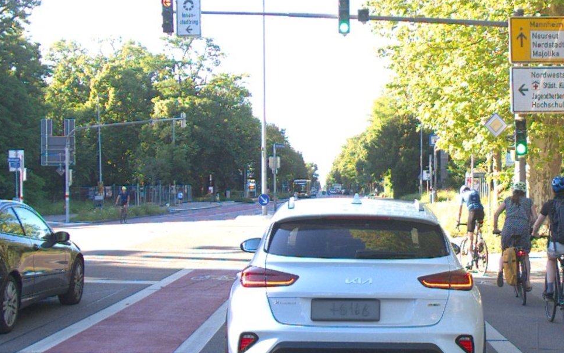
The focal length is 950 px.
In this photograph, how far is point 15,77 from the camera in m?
68.4

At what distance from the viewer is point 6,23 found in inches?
2635

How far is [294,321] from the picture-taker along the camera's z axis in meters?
6.09

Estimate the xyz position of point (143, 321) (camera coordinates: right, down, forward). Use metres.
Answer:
(-1.64, 1.64, 11.47)

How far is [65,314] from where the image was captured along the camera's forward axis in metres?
12.2

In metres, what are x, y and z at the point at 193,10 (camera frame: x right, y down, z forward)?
(-2.09, -3.76, 22.92)

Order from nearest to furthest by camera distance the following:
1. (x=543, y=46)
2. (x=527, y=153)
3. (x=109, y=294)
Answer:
(x=109, y=294) < (x=543, y=46) < (x=527, y=153)

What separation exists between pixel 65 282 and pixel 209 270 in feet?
20.8

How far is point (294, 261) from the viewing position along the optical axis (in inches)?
243

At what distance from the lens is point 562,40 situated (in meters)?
21.9

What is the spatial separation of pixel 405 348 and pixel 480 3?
701 inches

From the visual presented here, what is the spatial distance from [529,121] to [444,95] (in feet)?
7.53

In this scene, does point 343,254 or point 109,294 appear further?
point 109,294

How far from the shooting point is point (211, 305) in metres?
13.2

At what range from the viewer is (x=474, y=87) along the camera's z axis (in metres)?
23.7

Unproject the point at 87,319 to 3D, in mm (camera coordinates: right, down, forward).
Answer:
(-2333, 1650, 11666)

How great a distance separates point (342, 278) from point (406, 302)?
16.9 inches

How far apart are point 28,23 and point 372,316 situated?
67.6 meters

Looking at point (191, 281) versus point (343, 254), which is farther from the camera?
point (191, 281)

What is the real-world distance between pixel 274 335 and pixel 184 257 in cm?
1634

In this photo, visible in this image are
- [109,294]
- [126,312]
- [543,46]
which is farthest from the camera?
[543,46]

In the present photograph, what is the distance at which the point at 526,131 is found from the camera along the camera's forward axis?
25565mm
